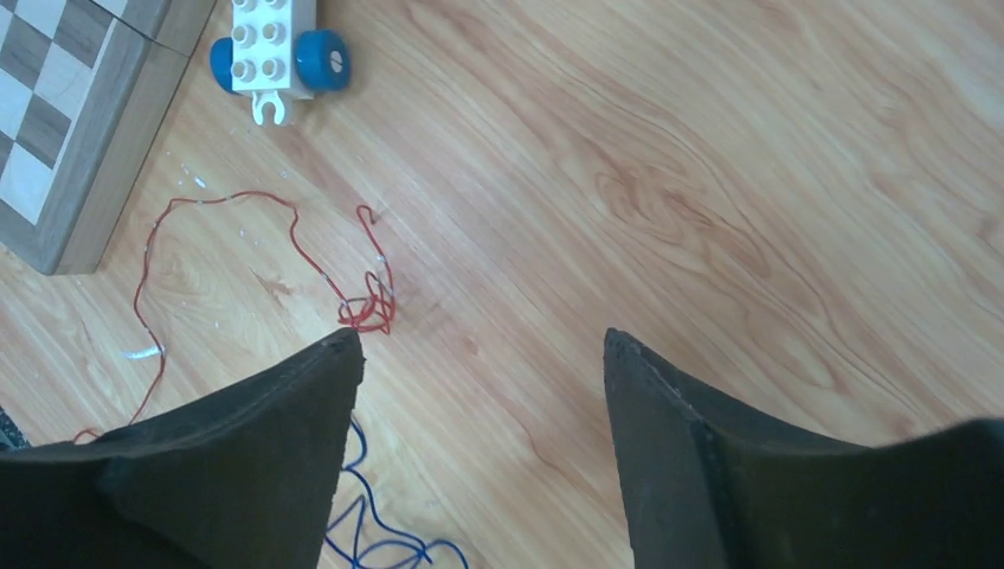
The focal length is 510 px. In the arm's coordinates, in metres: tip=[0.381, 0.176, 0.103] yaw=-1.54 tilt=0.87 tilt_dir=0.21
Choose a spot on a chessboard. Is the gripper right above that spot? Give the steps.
Chessboard: at (92, 59)
Spot straight below the gripper: (526, 315)
Error right in the picture ≈ -0.220 m
Error up in the picture ≈ 0.132 m
Picture right, in the arm's axes = (cos(yaw), sin(yaw)) = (cos(-1.54), sin(-1.54)) = (0.031, -1.000)
Picture up, in the arm's axes = (-sin(yaw), cos(yaw)) = (1.000, 0.031)
Move = error right * picture right + error up * picture up = -0.220 * (0.031, -1.000) + 0.132 * (1.000, 0.031) = (0.125, 0.224) m
Goal = tip + move = (0.381, 0.176) + (0.125, 0.224) = (0.506, 0.400) m
Distance to move = sqrt(0.125^2 + 0.224^2) = 0.257 m
Lined up (within 0.02 m)? 0.257 >= 0.02, so no
